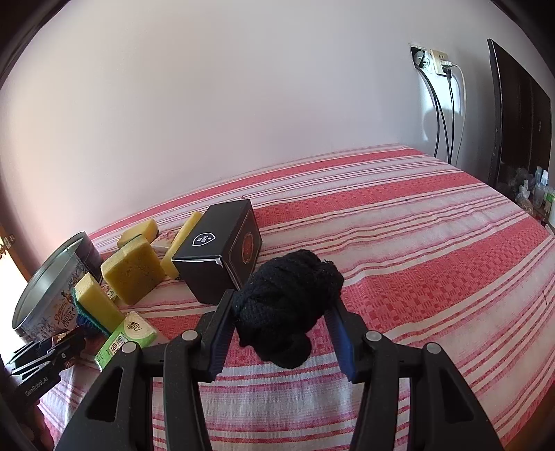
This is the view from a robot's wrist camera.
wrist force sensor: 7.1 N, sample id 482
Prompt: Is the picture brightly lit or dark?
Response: Brightly lit

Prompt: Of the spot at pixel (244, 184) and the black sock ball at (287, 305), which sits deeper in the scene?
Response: The spot at pixel (244, 184).

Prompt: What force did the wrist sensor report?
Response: 7.1 N

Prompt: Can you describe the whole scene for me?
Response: A black gripper reaches over a surface covered with striped red and white cloth, with a dark, bundled, soft-looking object at its fingers. Beyond it on the left are a black box, several yellow blocks, a green and white item and a grey round container. A pale wall with plugged-in cables stands behind.

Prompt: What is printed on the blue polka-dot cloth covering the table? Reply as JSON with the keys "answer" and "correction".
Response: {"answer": null, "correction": "The cloth is not blue with polka dots; it has red and white stripes."}

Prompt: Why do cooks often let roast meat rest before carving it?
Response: Resting helps the meat hold on to more of its juices when it is cut.

